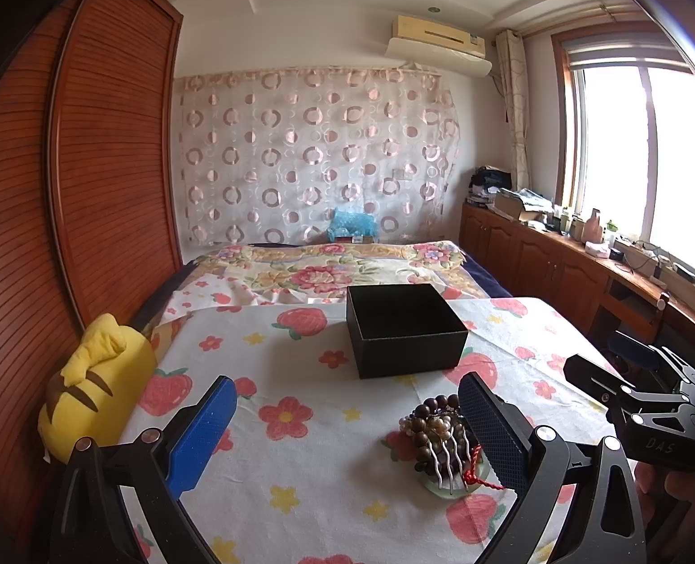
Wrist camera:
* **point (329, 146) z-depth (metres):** 1.92
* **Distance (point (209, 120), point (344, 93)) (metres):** 1.05
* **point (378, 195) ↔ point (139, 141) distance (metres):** 1.75
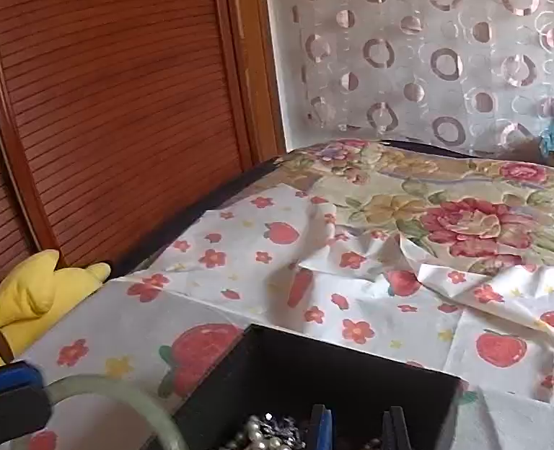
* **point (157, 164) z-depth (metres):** 1.11
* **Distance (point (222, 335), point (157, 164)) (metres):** 0.85
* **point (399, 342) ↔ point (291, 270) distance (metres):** 0.30
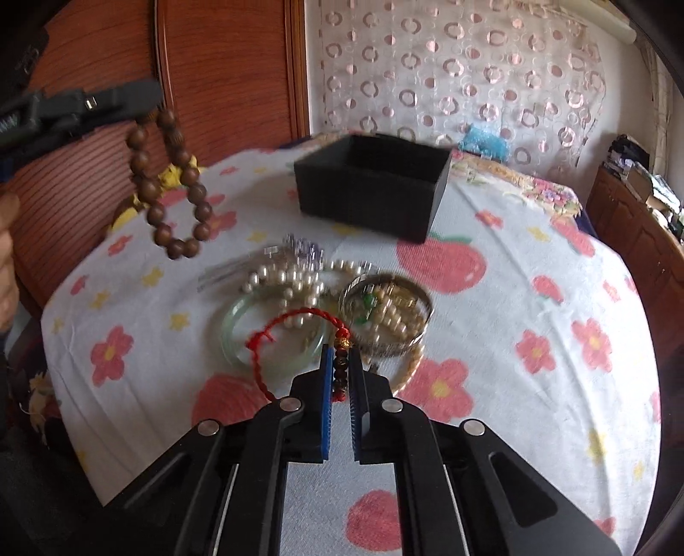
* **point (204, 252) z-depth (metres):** 0.22
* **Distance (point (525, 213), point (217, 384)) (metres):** 0.37
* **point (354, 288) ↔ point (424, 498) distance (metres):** 0.14
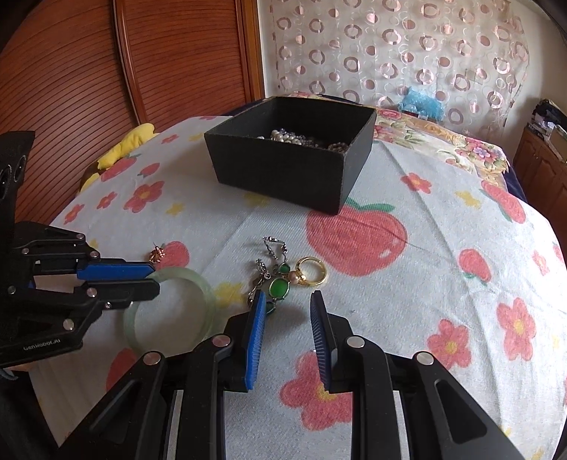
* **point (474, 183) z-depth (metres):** 0.20
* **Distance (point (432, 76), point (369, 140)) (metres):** 1.89
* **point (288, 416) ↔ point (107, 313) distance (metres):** 0.15
